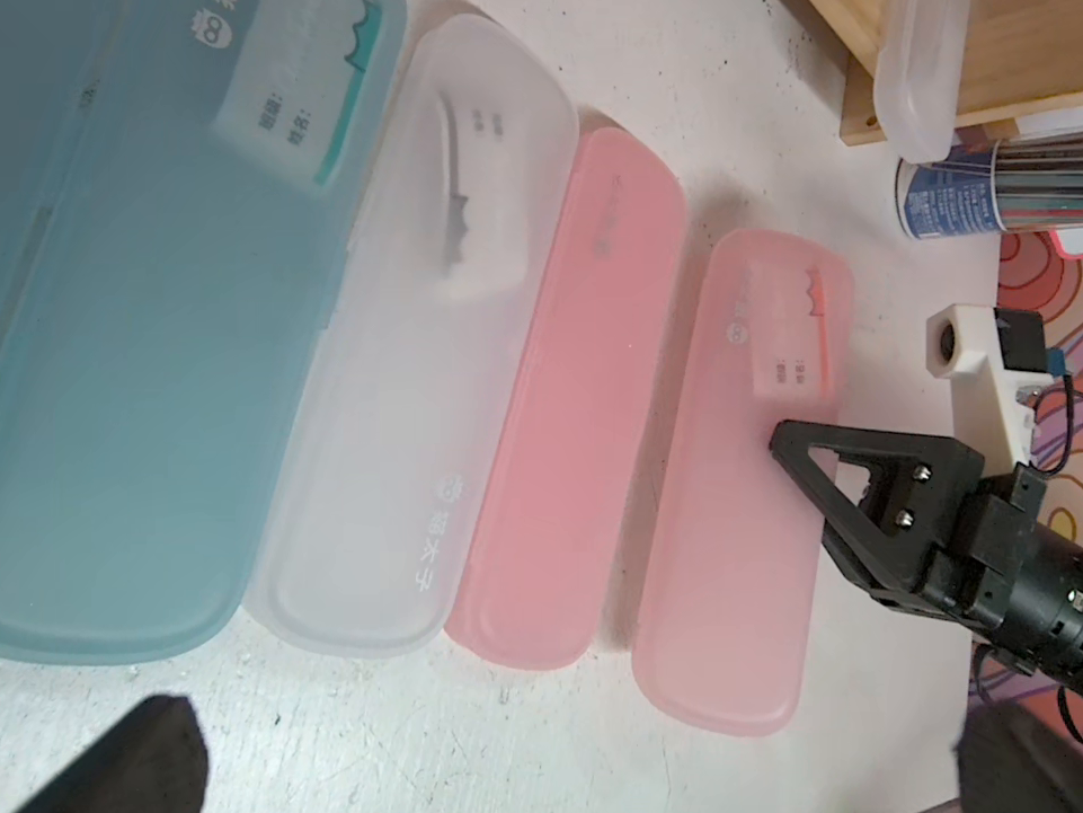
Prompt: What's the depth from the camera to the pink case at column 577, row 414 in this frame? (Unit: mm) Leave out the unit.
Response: 322

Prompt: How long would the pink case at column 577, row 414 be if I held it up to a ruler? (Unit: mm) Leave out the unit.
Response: 216

